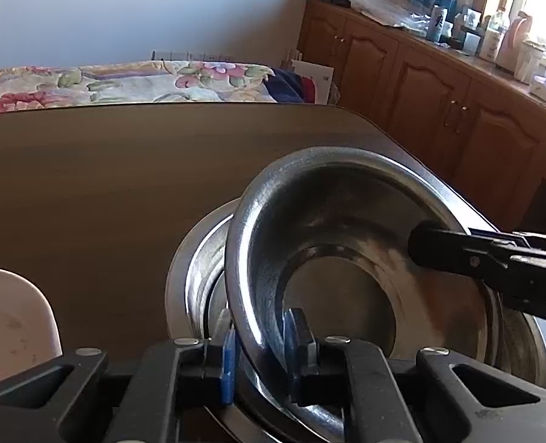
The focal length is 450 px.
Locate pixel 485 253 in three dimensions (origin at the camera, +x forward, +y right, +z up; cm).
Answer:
(17.4, 9.0, -1.4)

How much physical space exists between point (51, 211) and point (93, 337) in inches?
4.43

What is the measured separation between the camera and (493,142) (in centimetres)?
129.0

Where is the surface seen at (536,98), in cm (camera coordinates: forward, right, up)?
(115.7, 79.9, 37.1)

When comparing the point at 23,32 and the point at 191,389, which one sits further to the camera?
the point at 23,32

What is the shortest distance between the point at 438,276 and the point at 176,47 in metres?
2.099

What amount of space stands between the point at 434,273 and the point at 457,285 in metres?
0.013

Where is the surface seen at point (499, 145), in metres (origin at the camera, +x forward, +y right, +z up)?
(1.271, 0.714, 0.239)

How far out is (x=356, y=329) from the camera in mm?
195

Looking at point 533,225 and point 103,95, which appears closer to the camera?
point 103,95

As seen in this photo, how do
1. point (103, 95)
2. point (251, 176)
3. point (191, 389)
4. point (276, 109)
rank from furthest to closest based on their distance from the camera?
point (103, 95) → point (276, 109) → point (251, 176) → point (191, 389)

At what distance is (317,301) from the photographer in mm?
192

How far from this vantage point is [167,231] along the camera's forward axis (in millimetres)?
286

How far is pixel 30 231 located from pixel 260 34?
2.145 m

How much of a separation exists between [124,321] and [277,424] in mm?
129

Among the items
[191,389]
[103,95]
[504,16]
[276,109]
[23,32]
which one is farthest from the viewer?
[23,32]

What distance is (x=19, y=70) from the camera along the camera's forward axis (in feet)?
3.765

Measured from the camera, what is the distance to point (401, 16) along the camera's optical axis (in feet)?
5.285

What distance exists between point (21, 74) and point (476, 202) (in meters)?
1.488

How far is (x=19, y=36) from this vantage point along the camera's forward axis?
65.27 inches

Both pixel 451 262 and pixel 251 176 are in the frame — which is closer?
pixel 451 262

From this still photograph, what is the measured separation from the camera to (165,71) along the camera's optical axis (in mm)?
1313

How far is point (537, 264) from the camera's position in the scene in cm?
14.3
